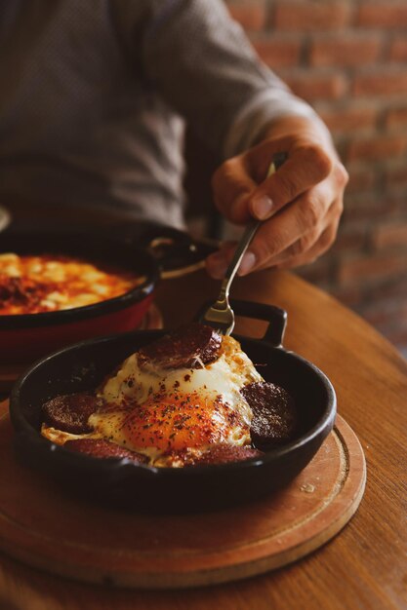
The sliced sausage at pixel (183, 348) sits 571 millimetres from the camera.
The metal fork at pixel (222, 305) is at a depth of 649 millimetres.
The black pan at pixel (168, 479) sits 487 millimetres from the camera.
The segment joining the black pan at pixel (168, 479) and the sliced sausage at pixel (183, 348) has a length of 101 millimetres.
From the viewpoint of this photo, the fried egg at pixel (176, 406) is 548 millimetres away.
From the fried egg at pixel (176, 406) to the metal fork at pixel (222, 305) it is 115 millimetres.
